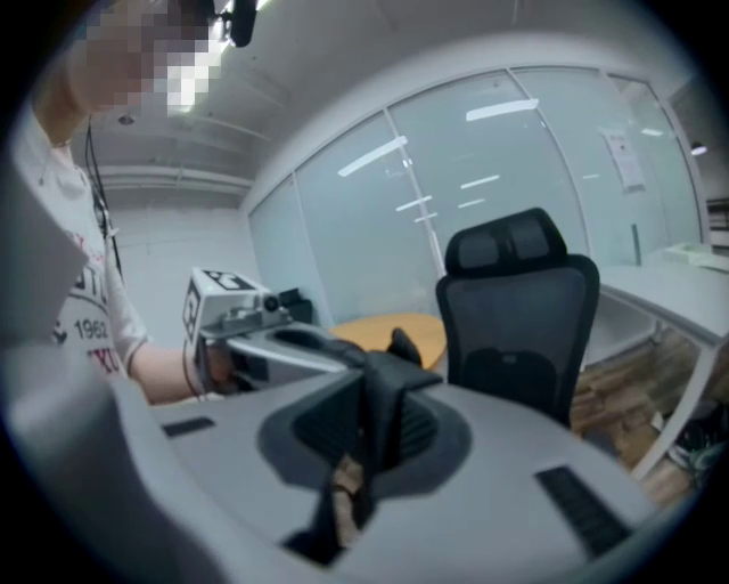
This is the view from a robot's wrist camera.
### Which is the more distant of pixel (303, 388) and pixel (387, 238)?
pixel (387, 238)

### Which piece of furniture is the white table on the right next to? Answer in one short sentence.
The white table is next to the black office chair.

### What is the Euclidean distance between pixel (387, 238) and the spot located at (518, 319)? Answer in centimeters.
~98 cm

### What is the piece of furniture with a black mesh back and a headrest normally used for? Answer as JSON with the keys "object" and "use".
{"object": "office chair", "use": "sitting on"}

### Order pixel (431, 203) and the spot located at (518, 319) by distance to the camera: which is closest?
the spot located at (518, 319)

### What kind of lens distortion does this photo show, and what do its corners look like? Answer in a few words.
Fisheye distortion, with dark corners

